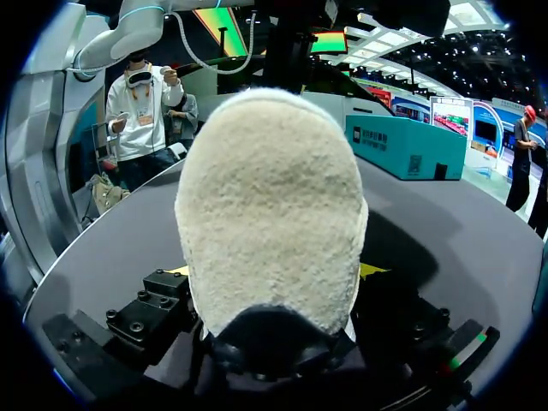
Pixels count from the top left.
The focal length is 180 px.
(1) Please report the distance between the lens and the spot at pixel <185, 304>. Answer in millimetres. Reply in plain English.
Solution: Somewhere near 65 mm.
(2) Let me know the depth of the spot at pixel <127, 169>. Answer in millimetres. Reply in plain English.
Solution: Roughly 883 mm from the viewpoint.
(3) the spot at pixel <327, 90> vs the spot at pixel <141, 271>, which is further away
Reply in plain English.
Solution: Probably the spot at pixel <327, 90>.
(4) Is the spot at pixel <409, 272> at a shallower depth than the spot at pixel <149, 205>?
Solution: yes
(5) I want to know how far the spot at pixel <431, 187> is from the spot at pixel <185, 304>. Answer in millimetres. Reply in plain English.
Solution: Best guess: 454 mm.
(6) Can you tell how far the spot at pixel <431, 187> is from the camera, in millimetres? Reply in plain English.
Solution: Roughly 297 mm.
